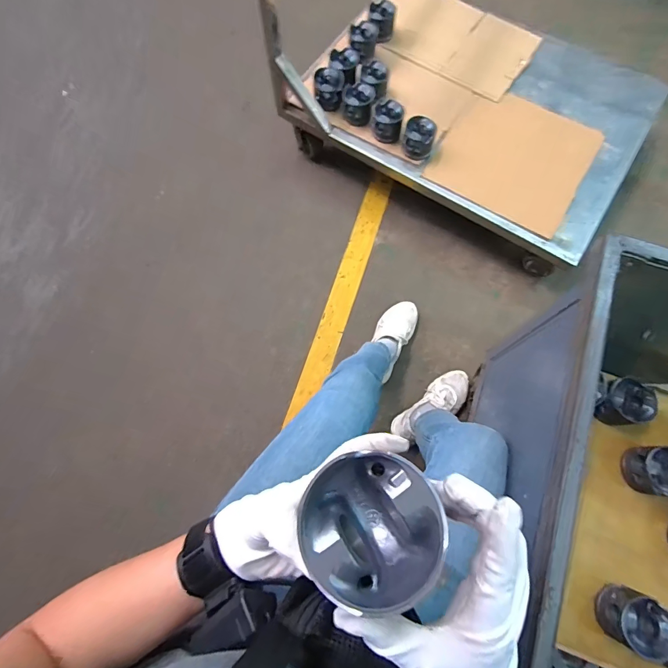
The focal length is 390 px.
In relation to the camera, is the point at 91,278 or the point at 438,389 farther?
the point at 91,278

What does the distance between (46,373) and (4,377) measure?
10.7cm

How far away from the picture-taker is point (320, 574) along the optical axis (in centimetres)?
22.8

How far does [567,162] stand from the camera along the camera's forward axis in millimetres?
1036

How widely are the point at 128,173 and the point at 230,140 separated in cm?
35.1

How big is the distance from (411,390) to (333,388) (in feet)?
1.728

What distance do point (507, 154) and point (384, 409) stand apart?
81.0cm

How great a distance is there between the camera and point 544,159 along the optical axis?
1.052m

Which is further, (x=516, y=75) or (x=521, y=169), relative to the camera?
(x=516, y=75)

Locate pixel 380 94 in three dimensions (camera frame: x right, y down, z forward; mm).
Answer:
(139, -707, 1133)

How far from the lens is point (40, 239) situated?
52.86 inches

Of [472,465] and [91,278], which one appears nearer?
[472,465]

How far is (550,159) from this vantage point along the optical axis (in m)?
1.049

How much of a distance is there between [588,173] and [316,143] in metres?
0.832

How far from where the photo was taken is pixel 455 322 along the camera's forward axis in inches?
44.71

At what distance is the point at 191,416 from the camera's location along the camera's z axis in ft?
3.743

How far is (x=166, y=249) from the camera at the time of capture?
1217 millimetres

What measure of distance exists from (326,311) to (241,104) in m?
0.694

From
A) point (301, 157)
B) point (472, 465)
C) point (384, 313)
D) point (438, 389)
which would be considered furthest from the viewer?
point (301, 157)

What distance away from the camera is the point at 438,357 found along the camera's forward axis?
1.128 m

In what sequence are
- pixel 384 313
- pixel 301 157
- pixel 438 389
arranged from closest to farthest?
pixel 438 389 < pixel 384 313 < pixel 301 157

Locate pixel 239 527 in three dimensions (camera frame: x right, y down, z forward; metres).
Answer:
(-0.076, 0.158, 0.318)

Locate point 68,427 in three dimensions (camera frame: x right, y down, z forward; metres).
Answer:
(-0.823, 0.291, 1.231)
